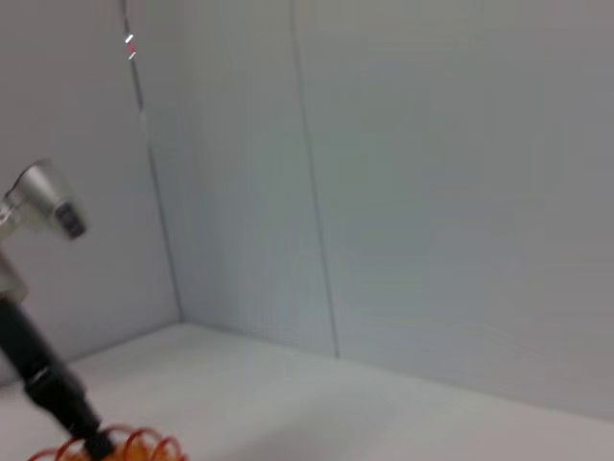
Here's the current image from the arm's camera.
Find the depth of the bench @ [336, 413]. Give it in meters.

0.570 meters

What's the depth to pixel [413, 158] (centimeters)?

54.1 centimeters

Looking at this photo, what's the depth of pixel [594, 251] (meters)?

0.433 meters

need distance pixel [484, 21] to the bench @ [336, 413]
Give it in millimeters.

376 millimeters

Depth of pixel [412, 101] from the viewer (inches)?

20.8 inches

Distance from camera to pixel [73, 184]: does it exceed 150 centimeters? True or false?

false

